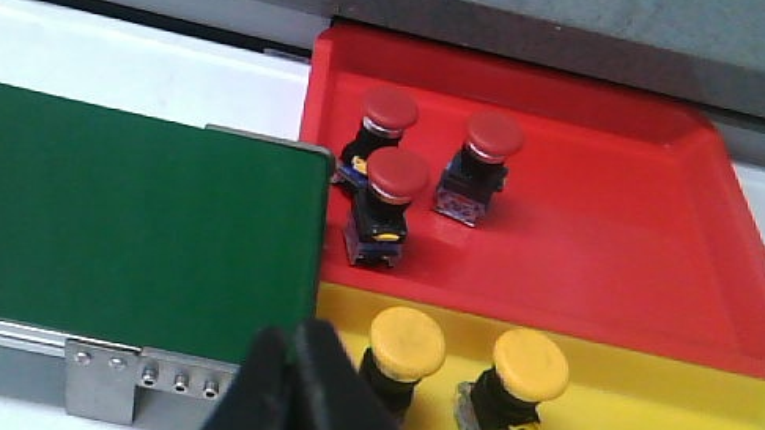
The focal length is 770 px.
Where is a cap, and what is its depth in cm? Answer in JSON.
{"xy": [406, 337], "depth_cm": 37.3}
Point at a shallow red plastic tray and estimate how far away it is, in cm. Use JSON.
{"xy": [619, 238], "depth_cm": 55.5}
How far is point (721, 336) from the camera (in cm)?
50.8
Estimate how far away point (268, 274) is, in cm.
39.0
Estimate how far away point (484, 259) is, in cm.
51.8
